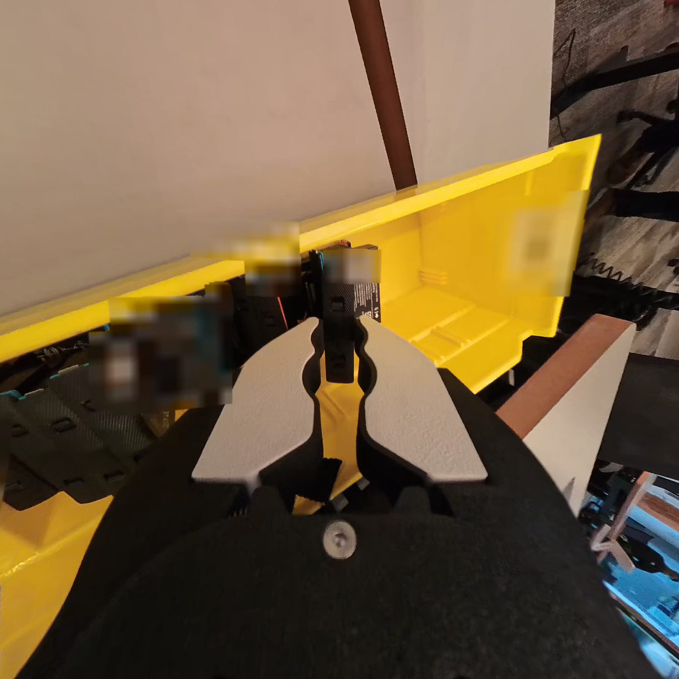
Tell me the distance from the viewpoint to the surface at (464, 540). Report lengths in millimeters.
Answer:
Roughly 49 millimeters from the viewpoint.
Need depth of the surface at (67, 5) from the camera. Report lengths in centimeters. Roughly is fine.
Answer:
Roughly 10 centimeters from the viewpoint.
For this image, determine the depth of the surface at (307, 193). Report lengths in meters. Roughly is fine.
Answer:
About 0.17 meters.
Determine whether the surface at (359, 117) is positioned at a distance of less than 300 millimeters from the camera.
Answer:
yes
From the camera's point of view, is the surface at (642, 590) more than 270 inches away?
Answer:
no
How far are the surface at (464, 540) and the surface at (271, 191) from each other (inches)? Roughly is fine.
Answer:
Just about 7 inches.
